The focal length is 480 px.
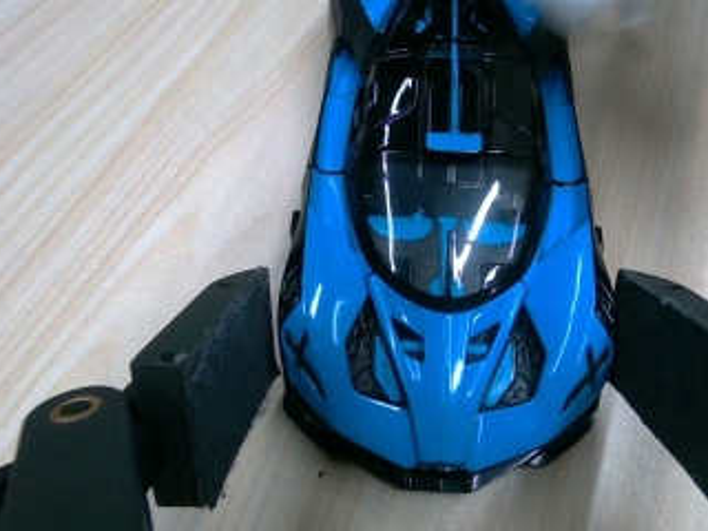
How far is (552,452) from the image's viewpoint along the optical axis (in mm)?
89

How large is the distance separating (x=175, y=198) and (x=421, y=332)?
0.087 metres

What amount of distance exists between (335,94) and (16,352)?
98 millimetres

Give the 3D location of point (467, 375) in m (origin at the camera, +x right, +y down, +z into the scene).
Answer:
(0.021, 0.020, 0.085)

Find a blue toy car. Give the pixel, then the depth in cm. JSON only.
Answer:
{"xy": [450, 222], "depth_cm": 8.8}

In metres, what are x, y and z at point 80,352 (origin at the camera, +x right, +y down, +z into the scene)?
(-0.065, 0.021, 0.121)

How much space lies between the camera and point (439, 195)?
0.090m

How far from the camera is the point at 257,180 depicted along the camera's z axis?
0.456 ft

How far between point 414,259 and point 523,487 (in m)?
0.056

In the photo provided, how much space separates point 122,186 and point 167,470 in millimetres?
98

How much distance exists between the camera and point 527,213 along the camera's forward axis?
88mm

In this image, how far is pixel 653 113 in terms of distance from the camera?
14.0 cm

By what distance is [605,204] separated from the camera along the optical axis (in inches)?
5.05

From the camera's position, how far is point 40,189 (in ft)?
0.468

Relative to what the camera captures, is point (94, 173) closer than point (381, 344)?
No

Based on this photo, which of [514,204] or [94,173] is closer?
[514,204]

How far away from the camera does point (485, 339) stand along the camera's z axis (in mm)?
83

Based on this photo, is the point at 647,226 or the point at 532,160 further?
the point at 647,226
